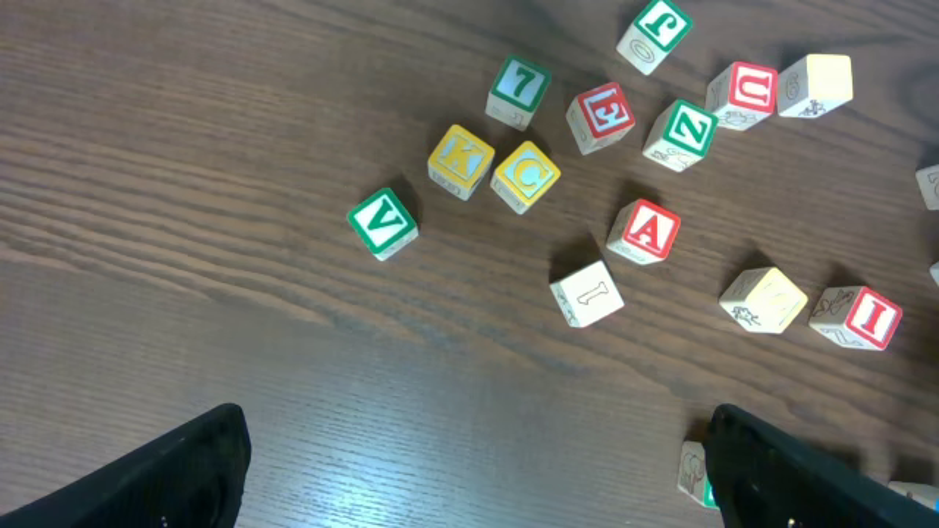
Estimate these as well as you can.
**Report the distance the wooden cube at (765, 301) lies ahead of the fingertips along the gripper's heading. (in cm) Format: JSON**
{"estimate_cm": 17.6}

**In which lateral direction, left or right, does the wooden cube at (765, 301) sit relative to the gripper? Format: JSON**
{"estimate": "right"}

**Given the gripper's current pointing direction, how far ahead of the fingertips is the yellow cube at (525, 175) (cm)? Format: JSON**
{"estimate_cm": 20.7}

